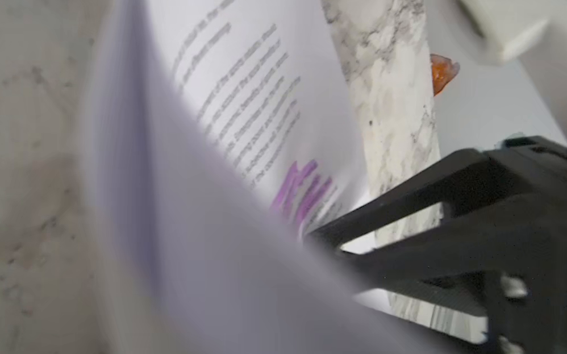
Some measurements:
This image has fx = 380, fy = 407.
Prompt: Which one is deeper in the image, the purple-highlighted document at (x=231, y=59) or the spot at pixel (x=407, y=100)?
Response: the spot at pixel (x=407, y=100)

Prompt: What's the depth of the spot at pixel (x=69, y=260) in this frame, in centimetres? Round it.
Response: 8 centimetres

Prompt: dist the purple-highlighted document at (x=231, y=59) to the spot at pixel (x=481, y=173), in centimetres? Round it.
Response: 10 centimetres

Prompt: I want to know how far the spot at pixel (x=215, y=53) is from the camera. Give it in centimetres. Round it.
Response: 12 centimetres

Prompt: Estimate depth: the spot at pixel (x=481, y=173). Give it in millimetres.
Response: 163 millimetres

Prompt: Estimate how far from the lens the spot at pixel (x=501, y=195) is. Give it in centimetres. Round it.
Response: 16 centimetres

